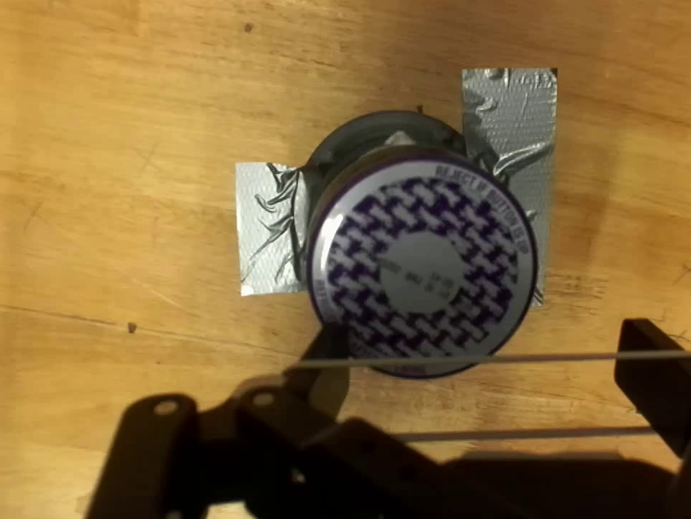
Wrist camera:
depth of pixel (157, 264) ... 28.5cm.
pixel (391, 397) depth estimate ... 29.7cm.
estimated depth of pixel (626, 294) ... 27.9cm.
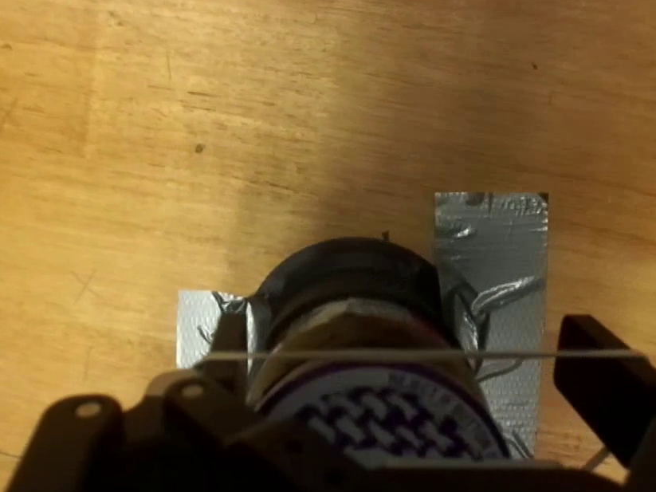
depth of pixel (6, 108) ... 25.8cm.
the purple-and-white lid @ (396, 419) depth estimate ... 13.7cm.
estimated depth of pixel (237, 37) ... 25.2cm.
